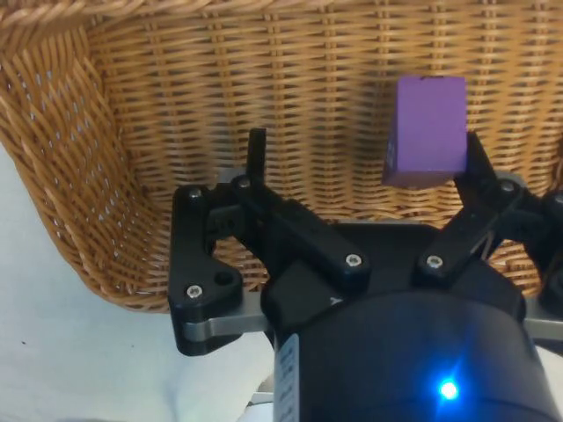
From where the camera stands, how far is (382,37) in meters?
0.25

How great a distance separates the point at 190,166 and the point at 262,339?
7.02 inches

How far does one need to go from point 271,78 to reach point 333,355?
0.596ft

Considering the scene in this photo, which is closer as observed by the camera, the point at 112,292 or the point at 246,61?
the point at 246,61

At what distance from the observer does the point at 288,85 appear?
0.873 feet

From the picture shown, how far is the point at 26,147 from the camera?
230mm

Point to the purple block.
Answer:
[428, 132]

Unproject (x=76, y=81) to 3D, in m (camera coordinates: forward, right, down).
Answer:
(0.249, -0.095, -0.064)

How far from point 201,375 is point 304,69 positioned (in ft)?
0.95

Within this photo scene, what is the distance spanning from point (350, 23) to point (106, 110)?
126 mm

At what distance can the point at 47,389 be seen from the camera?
481 mm

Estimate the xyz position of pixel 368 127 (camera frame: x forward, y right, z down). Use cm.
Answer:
(28.1, 4.5, -4.9)

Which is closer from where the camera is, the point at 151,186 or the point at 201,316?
the point at 201,316

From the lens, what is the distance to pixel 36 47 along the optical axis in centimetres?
21.8

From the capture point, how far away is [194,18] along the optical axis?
0.800 feet

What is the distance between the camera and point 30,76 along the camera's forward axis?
221mm

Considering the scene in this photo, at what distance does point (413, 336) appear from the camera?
11.0 centimetres

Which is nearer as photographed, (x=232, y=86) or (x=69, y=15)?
(x=69, y=15)
